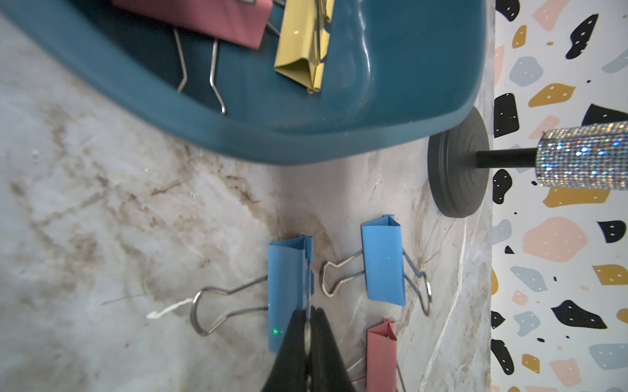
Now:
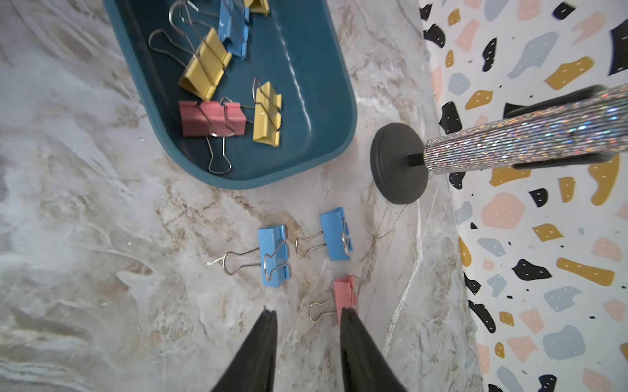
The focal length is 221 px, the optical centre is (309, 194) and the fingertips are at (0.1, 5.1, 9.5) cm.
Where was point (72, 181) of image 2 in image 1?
out of view
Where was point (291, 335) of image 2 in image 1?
out of view
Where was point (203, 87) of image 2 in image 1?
out of view
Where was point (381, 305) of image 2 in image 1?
[416, 356]
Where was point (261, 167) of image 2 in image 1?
[281, 124]
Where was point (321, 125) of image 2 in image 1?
[394, 72]
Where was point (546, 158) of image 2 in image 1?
out of view
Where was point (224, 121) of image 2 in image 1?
[225, 1]
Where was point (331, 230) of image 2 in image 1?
[378, 252]
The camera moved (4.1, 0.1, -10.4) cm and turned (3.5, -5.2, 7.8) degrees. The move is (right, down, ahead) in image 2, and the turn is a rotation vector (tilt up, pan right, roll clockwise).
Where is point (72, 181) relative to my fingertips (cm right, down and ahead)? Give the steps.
Same point in image 1: out of view, so can't triangulate
Estimated depth ≈ 15.5 cm
Right of the camera = (x − centre x) × depth / focal length = (72 − 309) × 15.5 / 221 = -16.6 cm
Down from the camera = (y − centre y) × depth / focal length = (181 − 194) × 15.5 / 221 = -0.9 cm
Offset = (right, down, depth) − fingertips = (-16.6, -0.9, 15.5) − (0.1, 5.1, 9.5) = (-16.7, -6.0, 6.0) cm
Is that point where the fingertips would close? no
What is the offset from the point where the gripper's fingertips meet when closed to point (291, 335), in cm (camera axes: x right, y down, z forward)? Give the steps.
Same point in image 1: out of view, so can't triangulate
Estimated depth ≈ 22.5 cm
Right of the camera ≈ -1.8 cm
Down from the camera ≈ 13.5 cm
Offset = (right, down, depth) − fingertips = (-1.8, 13.5, 22.5) − (0.1, 5.1, 9.5) = (-1.9, 8.4, 13.0) cm
Is that point where the fingertips would close? no
